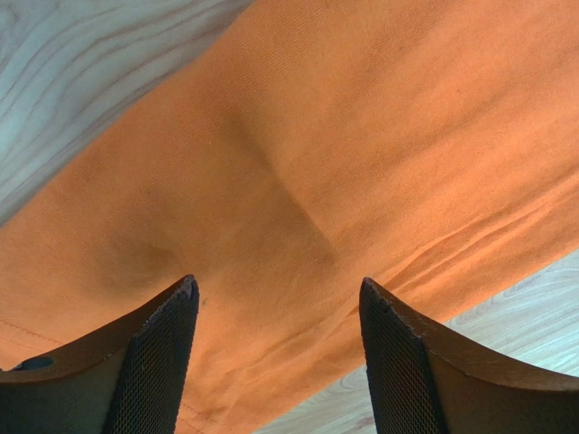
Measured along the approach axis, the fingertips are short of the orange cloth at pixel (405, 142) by 3.2 centimetres.
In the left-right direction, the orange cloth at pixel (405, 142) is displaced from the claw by 4.3 centimetres right.
